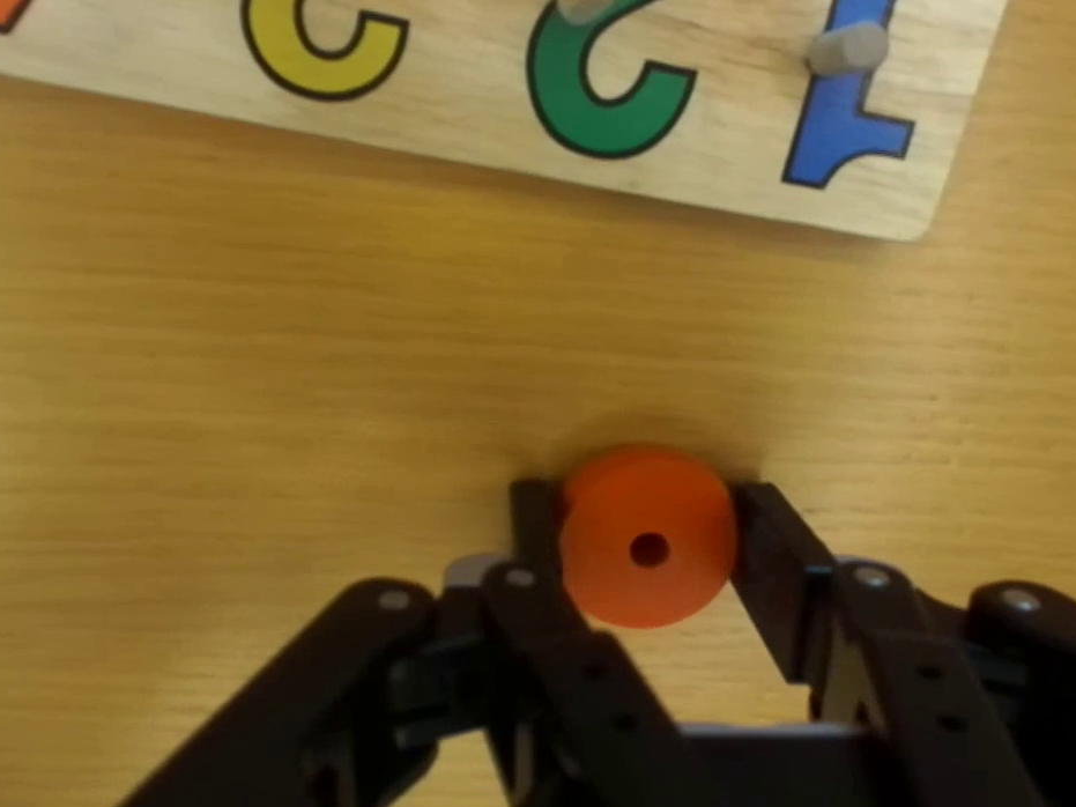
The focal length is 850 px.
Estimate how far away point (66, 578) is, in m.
0.169
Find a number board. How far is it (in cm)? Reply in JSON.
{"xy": [466, 87], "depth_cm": 13.3}
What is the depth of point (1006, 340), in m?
0.163
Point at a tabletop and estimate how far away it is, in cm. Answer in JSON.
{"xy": [212, 346], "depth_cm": 15.6}
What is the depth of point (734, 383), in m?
0.163
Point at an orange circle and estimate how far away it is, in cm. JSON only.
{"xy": [647, 520], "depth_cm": 15.9}
